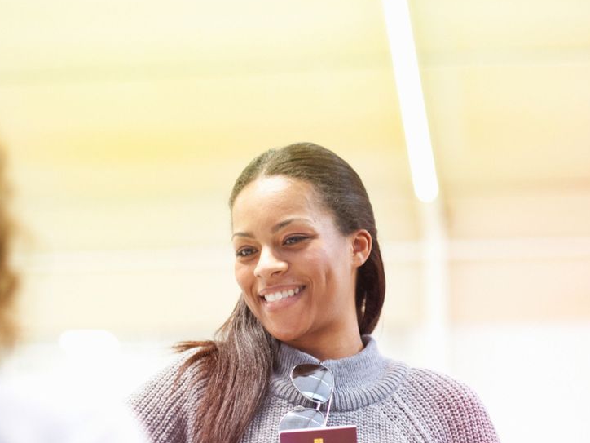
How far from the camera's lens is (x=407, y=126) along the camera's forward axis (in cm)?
192

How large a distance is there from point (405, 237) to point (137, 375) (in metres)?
0.55

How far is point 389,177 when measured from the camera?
186 centimetres

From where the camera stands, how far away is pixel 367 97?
1914 mm

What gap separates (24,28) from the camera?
1.99 metres

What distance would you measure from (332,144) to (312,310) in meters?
0.31

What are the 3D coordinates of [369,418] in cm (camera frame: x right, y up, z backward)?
(13, -34, -170)

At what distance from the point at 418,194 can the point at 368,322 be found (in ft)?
0.89

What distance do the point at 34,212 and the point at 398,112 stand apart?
72cm

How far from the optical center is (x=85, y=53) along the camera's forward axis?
1.98m

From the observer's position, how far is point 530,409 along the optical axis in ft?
5.86

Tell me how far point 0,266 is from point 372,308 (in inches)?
25.9

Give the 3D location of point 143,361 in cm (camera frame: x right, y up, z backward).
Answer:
(-28, -26, -181)

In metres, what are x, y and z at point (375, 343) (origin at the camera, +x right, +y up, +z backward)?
(0.15, -0.22, -1.77)

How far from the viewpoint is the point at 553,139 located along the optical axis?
1.90 m

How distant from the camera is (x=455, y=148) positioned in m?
1.94

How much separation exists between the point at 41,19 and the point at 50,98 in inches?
6.5

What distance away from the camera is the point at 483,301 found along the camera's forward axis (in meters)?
1.87
